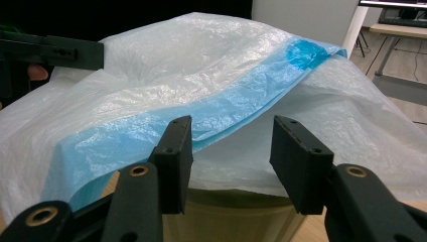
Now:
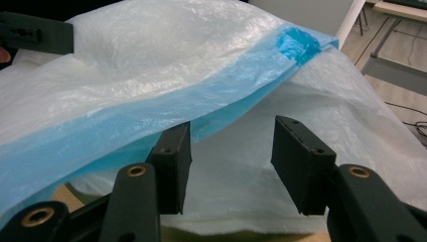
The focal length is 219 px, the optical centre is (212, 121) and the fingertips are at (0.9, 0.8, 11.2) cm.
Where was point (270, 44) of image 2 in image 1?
[281, 55]
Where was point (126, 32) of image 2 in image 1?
[154, 49]
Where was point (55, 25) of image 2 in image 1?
[89, 45]
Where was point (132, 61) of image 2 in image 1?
[159, 73]
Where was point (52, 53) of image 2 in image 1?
[86, 69]
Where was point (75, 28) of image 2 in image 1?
[106, 47]
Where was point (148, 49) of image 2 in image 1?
[173, 63]
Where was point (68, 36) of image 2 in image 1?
[100, 54]
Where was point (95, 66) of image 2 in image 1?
[124, 78]
